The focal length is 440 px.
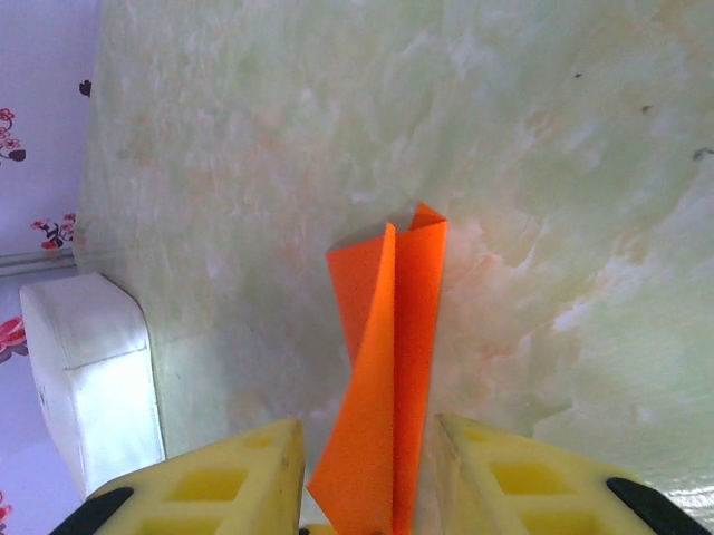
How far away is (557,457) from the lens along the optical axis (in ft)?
0.232

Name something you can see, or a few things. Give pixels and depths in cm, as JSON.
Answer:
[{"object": "orange paper", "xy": [384, 368], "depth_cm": 16.4}, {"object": "white box", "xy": [85, 380], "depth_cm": 46.5}]

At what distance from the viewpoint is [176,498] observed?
2.62 inches

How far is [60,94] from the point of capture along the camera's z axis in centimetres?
51.3

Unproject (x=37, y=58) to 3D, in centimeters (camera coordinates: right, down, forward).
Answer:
(-34.8, -22.6, 46.3)

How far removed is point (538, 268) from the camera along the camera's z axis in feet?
0.503

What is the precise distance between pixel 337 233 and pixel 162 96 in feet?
0.778

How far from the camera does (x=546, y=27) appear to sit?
137 mm

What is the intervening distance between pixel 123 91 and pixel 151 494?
0.466 metres

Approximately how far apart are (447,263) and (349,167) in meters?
0.071

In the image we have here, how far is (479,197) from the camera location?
0.542 feet

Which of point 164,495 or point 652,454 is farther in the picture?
point 652,454

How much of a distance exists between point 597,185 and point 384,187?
91 millimetres

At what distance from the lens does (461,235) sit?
0.174 m

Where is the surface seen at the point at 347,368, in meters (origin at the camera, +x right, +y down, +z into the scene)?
(-0.007, 0.056, 0.243)

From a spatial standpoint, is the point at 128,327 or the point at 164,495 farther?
the point at 128,327

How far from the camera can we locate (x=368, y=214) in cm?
21.0

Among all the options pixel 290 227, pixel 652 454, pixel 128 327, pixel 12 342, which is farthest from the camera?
pixel 12 342
